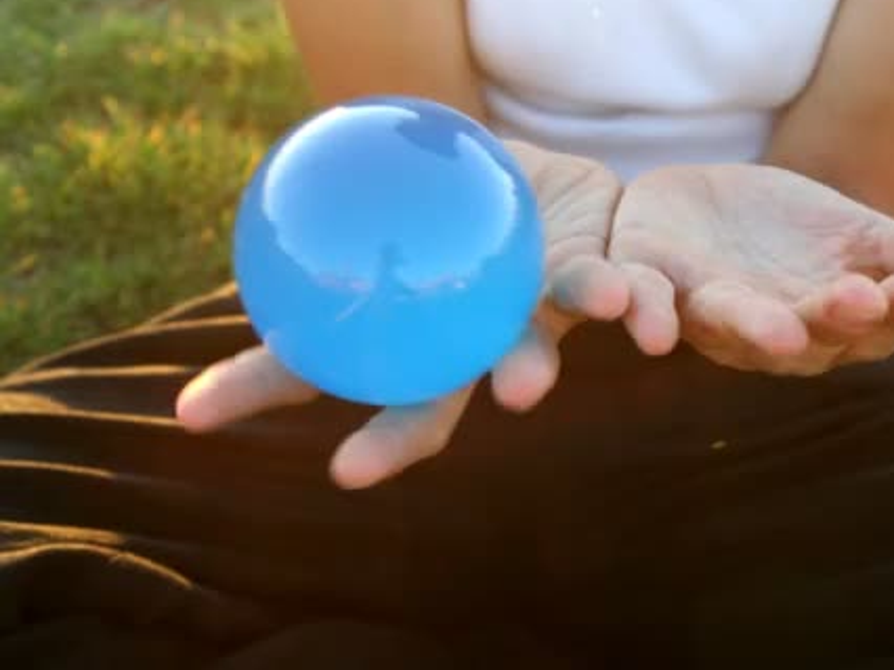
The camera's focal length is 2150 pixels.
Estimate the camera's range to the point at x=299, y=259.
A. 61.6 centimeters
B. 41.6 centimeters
A
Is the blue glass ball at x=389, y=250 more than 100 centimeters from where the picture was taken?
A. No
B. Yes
A
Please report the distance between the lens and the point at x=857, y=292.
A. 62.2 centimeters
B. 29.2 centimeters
A
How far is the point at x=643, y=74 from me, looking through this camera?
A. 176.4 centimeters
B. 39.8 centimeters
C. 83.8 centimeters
C
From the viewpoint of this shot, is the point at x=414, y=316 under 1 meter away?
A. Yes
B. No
A
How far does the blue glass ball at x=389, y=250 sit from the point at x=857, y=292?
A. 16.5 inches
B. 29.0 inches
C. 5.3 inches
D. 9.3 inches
C
